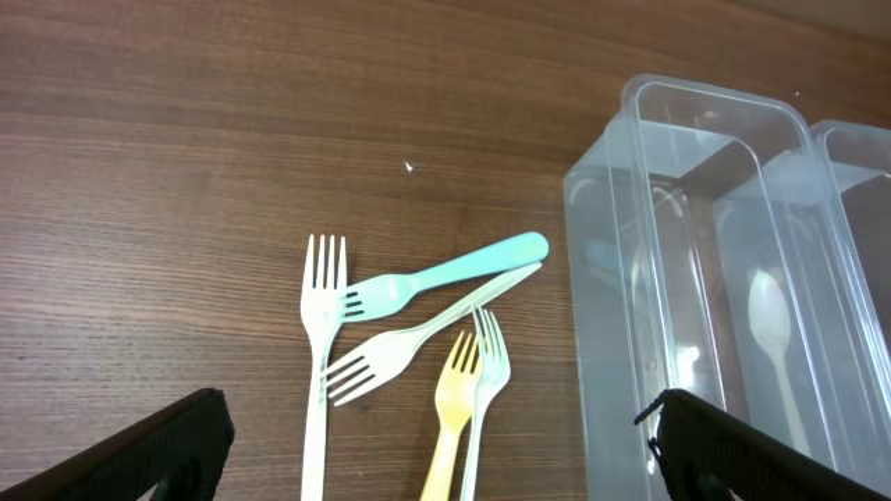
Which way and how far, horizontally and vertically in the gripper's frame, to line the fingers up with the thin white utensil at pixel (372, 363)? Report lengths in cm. Left by 4.2 centimetres; down by 10.6 centimetres.
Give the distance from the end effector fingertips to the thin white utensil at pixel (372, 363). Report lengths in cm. 18.2 centimetres.
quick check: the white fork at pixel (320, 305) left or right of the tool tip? Left.
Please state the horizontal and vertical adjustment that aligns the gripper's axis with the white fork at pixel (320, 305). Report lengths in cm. Left by 7.4 centimetres; down by 7.7 centimetres.
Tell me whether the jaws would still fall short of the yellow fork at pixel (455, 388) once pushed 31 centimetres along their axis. No.
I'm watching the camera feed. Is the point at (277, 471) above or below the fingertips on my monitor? Below.
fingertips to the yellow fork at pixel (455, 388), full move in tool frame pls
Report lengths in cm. Right by 0.8 centimetres; down by 12.4 centimetres; forward by 13.9 centimetres.
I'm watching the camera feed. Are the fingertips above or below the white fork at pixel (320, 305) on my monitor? Below.
